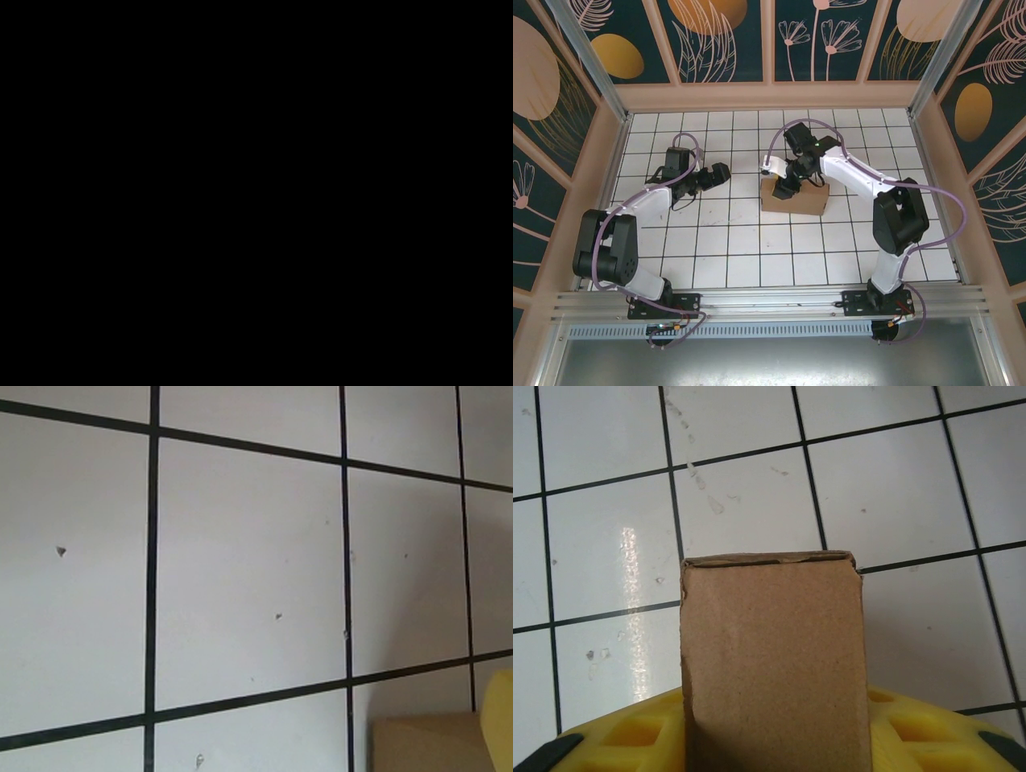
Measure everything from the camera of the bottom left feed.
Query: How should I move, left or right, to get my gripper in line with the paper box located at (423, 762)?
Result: Right
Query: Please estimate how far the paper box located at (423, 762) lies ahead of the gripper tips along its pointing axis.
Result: 7.9 centimeters
